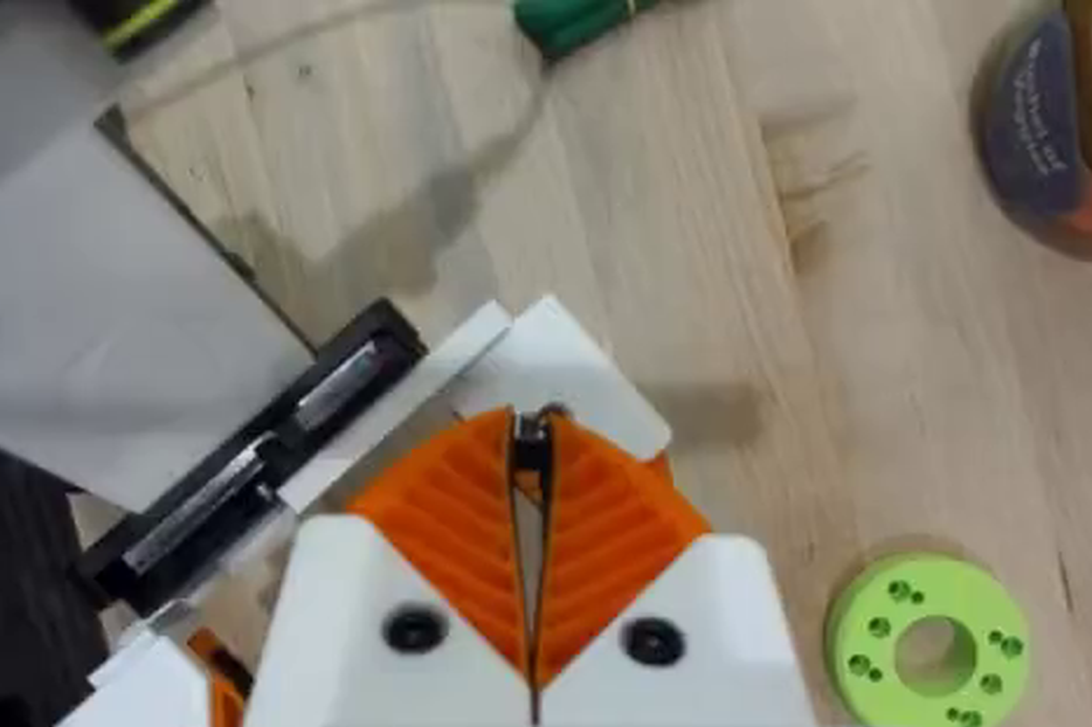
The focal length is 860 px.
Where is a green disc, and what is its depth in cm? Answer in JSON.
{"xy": [943, 702], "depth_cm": 39.0}
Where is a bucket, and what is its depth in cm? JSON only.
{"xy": [1074, 176], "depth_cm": 33.9}
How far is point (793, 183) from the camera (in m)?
0.401
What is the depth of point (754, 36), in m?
0.399
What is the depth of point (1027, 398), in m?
0.406
